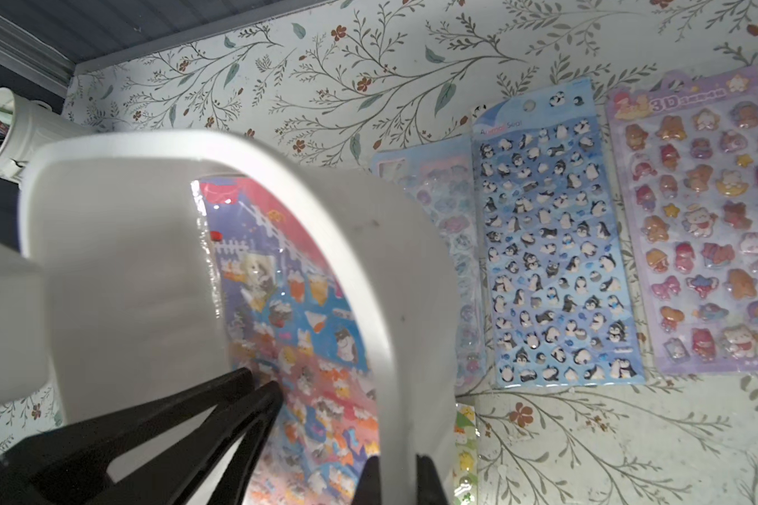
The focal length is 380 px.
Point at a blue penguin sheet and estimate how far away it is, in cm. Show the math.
Pixel: (565, 334)
Endpoints: (523, 95), (571, 384)
Apparent span = sqrt((571 - 523)^2 + (384 - 95)^2) = 293 px
Physical span: about 21.8 cm
Distance from the camera = focal length * physical span / apparent span = 380 * 21.8 / 293 = 28.3 cm
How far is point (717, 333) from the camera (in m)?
0.240
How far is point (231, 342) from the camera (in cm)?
16.8
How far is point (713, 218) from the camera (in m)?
0.254
